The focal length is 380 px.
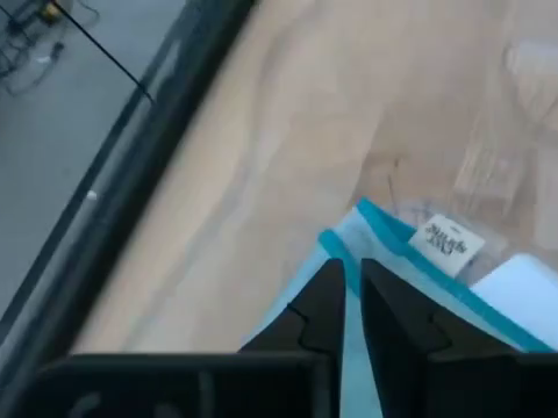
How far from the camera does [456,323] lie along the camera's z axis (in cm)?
6.4

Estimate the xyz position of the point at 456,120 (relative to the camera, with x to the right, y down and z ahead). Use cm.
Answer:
(8.8, -4.4, 17.8)

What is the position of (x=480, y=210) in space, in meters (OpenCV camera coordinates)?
(0.090, 0.001, 0.159)

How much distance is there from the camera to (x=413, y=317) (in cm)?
6.7

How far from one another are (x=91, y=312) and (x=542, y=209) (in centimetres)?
23.2

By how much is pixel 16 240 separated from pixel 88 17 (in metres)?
1.14

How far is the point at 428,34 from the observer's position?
0.664 feet

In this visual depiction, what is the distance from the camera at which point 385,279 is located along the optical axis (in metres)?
0.09

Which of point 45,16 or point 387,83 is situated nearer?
point 387,83

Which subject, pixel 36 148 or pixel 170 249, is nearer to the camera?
pixel 170 249

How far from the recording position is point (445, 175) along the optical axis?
17.1 cm

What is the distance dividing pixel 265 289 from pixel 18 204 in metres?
1.79

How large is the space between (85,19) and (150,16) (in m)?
0.41

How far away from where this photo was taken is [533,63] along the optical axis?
0.571 feet

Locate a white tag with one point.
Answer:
(445, 242)

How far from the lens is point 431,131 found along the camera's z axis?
181mm

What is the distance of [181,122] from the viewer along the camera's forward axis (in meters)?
0.24

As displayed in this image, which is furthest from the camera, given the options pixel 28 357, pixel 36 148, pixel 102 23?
pixel 102 23
